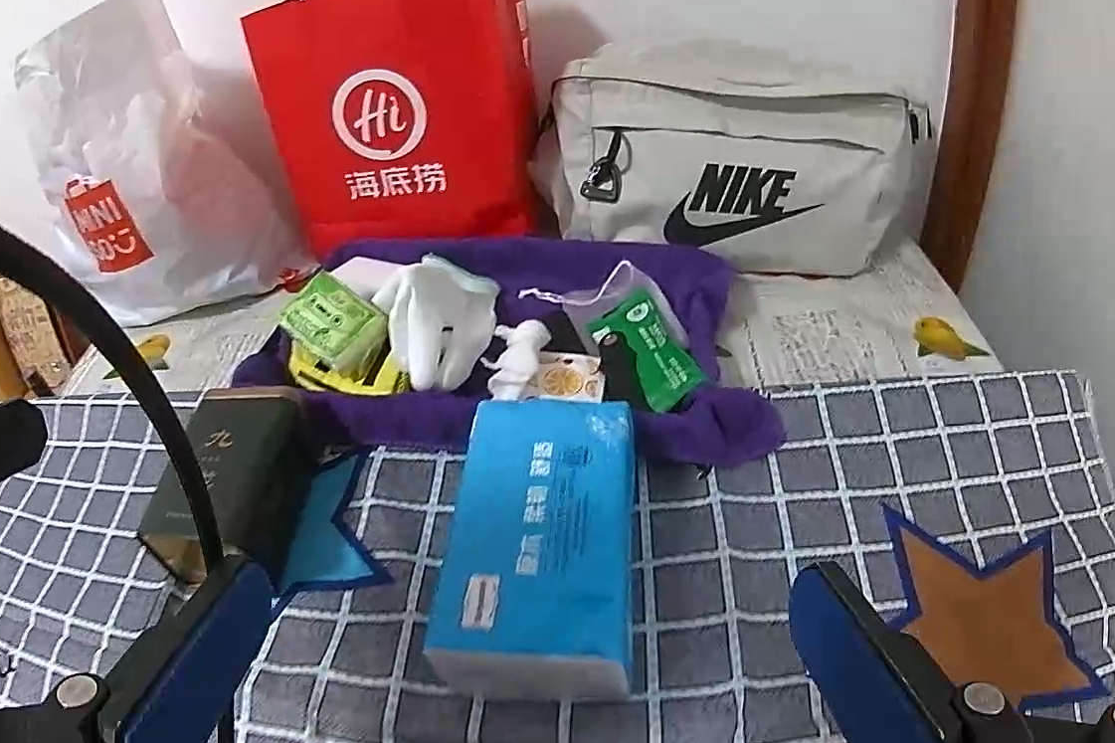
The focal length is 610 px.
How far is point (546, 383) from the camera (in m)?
0.422
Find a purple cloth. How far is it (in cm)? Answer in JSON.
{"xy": [725, 426], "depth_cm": 36.5}
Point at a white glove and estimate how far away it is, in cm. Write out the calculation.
Pixel: (438, 309)
Endpoints: (373, 298), (484, 349)
Size in pixels = √((484 - 373)² + (349 - 298)²) = 122 px
Actual size ≈ 8.8 cm
Depth = focal length · actual size / size in pixels = 610 · 8.8 / 122 = 44.0 cm
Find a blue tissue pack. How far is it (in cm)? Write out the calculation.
Pixel: (531, 588)
Endpoints: (447, 548), (630, 550)
Size in pixels = √((630 - 447)² + (550 - 548)²) = 183 px
Actual size ≈ 8.6 cm
Depth = focal length · actual size / size in pixels = 610 · 8.6 / 183 = 28.7 cm
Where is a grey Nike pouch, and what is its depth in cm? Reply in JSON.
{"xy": [769, 161], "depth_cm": 46.7}
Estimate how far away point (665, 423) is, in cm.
35.8
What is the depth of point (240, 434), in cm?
34.6
